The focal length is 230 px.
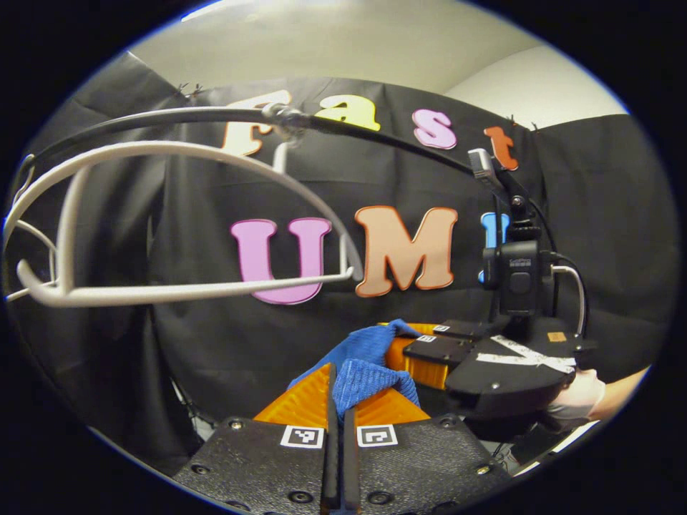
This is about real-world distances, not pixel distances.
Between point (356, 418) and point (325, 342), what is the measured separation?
1.932 ft

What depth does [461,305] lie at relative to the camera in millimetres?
673

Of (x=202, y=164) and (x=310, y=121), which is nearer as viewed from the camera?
(x=310, y=121)

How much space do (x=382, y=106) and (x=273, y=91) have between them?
40.4cm

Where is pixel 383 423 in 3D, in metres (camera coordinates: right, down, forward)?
(0.016, 0.075, 0.067)

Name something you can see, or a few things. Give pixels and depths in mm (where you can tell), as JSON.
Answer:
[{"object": "bare white hanger", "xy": [169, 228]}, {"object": "dark rail", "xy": [169, 118]}, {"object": "plain pale ceiling", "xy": [326, 43]}, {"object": "blue cloth", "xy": [361, 373], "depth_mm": 106}]

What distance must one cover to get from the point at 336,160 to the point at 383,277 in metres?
0.414

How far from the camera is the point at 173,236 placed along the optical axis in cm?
61.4

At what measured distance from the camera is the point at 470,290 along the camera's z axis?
674 mm

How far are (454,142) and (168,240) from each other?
109.9cm

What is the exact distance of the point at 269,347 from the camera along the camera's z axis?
60.0cm

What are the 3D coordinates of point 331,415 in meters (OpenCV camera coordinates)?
(-0.005, 0.074, 0.074)

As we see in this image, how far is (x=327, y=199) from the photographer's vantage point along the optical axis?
62.5 cm

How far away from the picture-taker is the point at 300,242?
0.631m

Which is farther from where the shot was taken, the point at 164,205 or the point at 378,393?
the point at 164,205

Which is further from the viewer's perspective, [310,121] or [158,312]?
[158,312]

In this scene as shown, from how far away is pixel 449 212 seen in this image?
0.650 metres

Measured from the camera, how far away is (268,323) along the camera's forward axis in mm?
602
